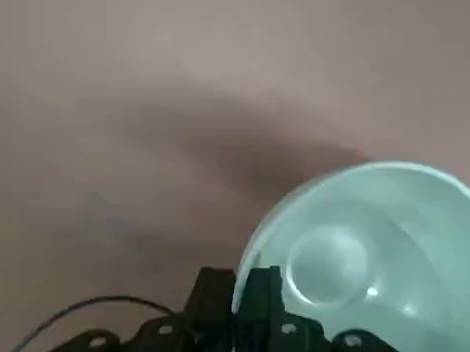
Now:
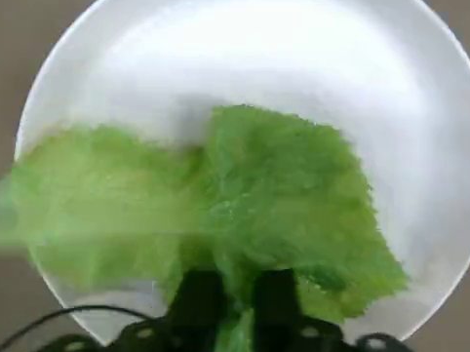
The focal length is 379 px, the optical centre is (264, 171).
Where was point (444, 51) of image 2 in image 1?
out of view
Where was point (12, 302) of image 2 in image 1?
out of view
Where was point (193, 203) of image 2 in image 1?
out of view
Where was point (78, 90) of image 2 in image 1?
out of view
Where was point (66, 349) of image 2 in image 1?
on the gripper
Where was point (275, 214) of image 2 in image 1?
out of view
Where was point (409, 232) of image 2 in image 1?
out of view
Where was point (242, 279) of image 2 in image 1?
out of view
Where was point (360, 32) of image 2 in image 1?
out of view
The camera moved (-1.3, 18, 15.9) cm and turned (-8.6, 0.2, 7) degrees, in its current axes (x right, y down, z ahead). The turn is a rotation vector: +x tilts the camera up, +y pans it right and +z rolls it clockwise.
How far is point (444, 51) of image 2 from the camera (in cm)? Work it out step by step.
Same point in image 1: out of view, so can't triangulate
Estimated depth ≈ 13.3 cm
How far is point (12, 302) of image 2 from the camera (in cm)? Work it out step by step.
Same point in image 1: out of view, so can't triangulate
Estimated depth ≈ 17.2 cm
